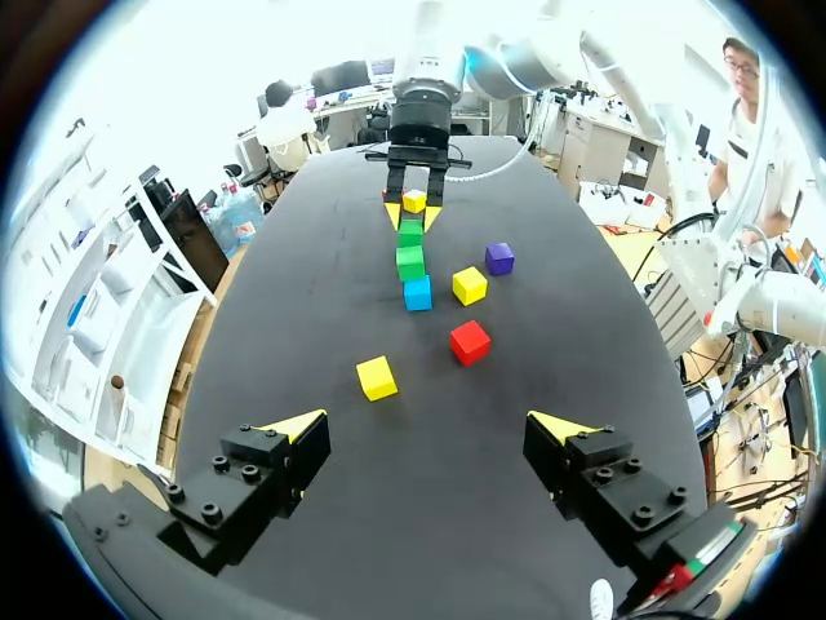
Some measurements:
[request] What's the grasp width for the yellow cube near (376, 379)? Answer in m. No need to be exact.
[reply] Best guess: 0.03 meters.
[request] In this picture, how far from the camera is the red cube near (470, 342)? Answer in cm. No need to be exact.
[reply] It's 27 centimeters away.
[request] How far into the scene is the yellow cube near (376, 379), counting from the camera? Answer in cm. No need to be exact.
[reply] It's roughly 25 centimeters from the lens.
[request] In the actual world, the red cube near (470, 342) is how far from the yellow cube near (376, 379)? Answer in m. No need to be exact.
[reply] Approximately 0.10 meters.
